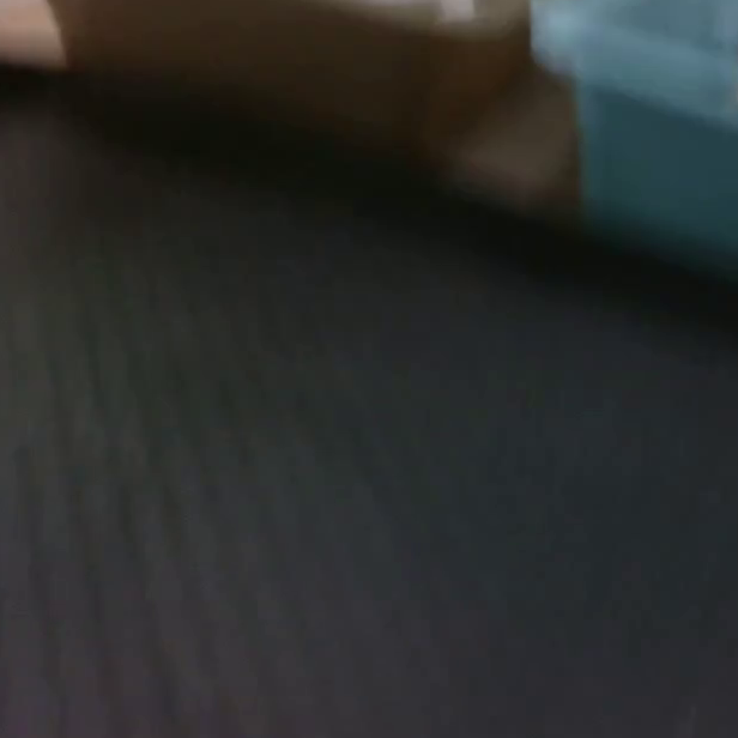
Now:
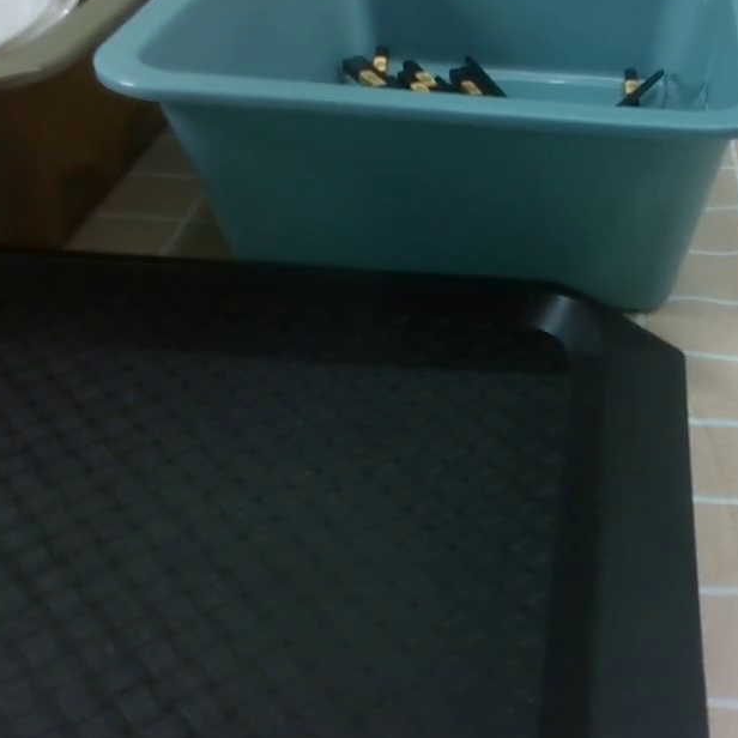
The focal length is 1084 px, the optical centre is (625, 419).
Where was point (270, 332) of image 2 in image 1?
[597, 311]
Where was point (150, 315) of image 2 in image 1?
[495, 266]
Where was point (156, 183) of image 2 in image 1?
[520, 146]
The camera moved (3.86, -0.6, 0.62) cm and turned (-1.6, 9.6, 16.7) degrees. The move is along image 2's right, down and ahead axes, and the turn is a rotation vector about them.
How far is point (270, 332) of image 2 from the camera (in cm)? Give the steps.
Match in image 1: (597, 311)
Lens distortion: small
Corrected for the turn = (597, 311) rotated by (1.6, -9.6, -16.7) degrees = (380, 318)
Shift in x = 380 − 270 = 110 px
Pixels from centre = 380 − 625 = -245 px
Depth = (focal length × move right − pixels from centre × move ahead) / shift = (1084 × 3.86 − (-245) × 0.62) / 110 = (4184.24 − (-151.9)) / 110 = 4336.14 / 110 = 39.4 cm
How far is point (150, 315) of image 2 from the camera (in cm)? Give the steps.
Match in image 1: (495, 266)
Lens distortion: small
Corrected for the turn = (495, 266) rotated by (1.6, -9.6, -16.7) degrees = (261, 302)
Shift in x = 261 − 150 = 111 px
Pixels from centre = 261 − 625 = -364 px
Depth = (focal length × move right − pixels from centre × move ahead) / shift = (1084 × 3.86 − (-364) × 0.62) / 111 = (4184.24 − (-225.68)) / 111 = 4409.92 / 111 = 39.7 cm
